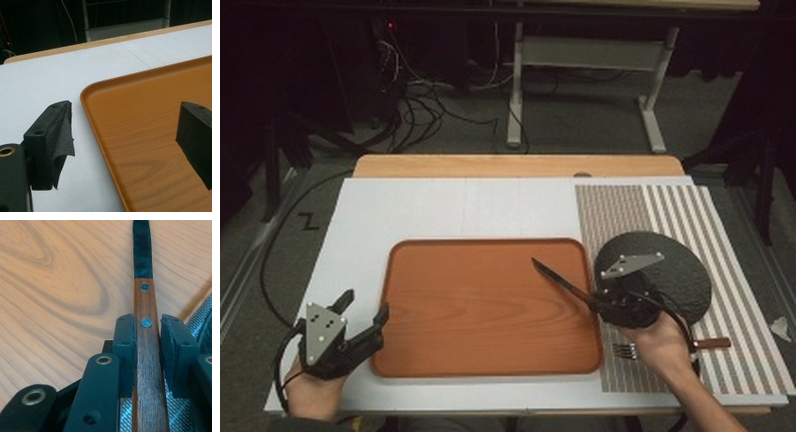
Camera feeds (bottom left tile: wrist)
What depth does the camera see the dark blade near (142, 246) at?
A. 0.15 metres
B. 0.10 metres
A.
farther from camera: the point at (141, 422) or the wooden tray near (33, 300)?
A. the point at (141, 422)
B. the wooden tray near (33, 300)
B.
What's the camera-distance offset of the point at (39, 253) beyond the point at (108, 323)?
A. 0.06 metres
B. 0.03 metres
B.
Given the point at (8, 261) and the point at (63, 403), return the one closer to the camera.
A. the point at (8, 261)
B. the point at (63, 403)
B.
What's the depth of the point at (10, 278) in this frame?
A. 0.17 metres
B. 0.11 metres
A.
